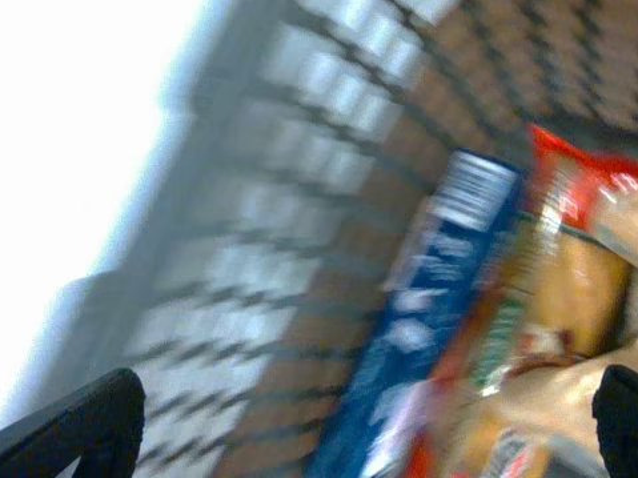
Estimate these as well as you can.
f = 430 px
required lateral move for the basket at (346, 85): Left.
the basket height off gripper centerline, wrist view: Up: 4 cm.
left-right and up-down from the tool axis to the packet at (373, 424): Left: 1 cm, down: 18 cm.
